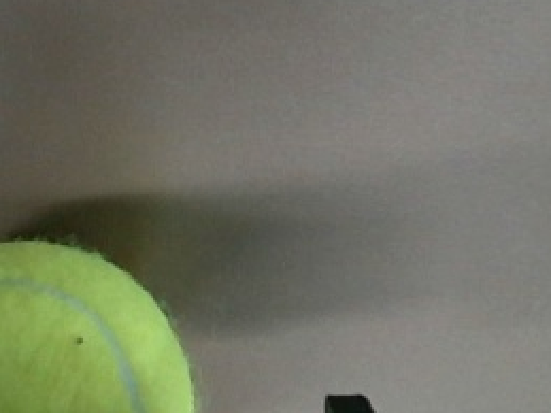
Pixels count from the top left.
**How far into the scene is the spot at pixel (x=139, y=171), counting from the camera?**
17.9 centimeters

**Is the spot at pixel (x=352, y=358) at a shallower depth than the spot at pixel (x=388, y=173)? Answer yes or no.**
no

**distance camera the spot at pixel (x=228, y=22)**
16.2 centimeters

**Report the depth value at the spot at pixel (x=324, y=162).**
18.3 centimeters

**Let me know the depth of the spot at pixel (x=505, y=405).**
22.9 centimeters

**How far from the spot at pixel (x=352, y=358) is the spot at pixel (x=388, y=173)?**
5.3 centimeters

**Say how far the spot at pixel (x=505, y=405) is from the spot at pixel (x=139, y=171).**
11.6 centimeters

